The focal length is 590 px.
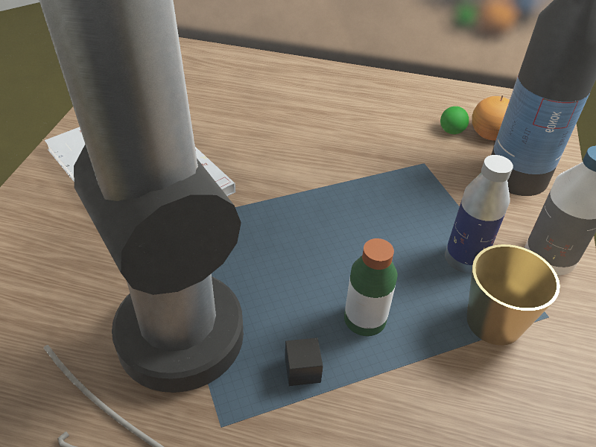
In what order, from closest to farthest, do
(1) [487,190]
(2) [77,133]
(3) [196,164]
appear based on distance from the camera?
1. (3) [196,164]
2. (1) [487,190]
3. (2) [77,133]

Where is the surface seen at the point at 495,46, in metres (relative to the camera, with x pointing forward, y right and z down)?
(0.990, 0.332, -0.298)

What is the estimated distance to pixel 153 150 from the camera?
409 mm

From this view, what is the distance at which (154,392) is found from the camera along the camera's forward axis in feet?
1.944

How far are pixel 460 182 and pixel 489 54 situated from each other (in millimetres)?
299

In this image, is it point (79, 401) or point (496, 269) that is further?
point (496, 269)

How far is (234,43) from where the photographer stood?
1.105m

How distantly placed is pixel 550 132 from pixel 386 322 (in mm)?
326

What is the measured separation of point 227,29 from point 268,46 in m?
0.082

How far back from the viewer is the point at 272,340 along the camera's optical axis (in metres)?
0.640

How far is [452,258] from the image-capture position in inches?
28.14

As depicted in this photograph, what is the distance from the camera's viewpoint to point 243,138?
0.889 meters

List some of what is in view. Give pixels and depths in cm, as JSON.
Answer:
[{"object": "ball", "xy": [454, 120], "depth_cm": 88.4}, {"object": "cup", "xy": [510, 286], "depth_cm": 66.5}, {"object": "bottle", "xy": [371, 288], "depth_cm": 59.0}]

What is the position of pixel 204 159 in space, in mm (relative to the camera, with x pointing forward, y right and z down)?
(825, -131, -90)

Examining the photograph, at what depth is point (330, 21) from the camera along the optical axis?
1.030m

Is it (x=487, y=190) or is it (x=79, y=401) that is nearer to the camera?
(x=79, y=401)

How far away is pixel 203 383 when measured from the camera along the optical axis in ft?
1.941

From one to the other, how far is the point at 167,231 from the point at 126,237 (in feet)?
0.101
